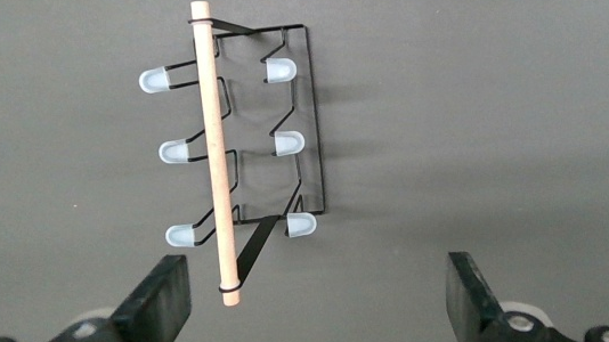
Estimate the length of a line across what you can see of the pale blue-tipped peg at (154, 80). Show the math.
Real span ≈ 2.5 cm
Endpoints: (139, 83), (168, 78)
Apparent span = √((168 − 139)² + (83 − 78)²) = 29 px
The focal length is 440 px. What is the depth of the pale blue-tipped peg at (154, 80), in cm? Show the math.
Distance = focal length × real span / apparent span = 440 × 2.5 / 29 = 37.9 cm
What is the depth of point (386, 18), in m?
0.516
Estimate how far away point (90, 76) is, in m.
0.529
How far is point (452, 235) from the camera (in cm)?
54.1
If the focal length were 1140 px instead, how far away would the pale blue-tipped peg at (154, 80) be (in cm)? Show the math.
Distance = focal length × real span / apparent span = 1140 × 2.5 / 29 = 98.3 cm
